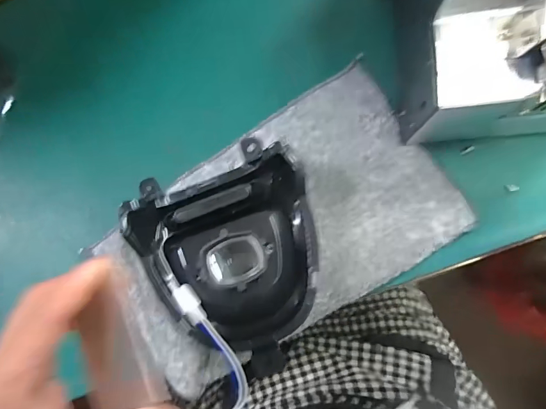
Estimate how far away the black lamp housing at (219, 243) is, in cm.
29.3
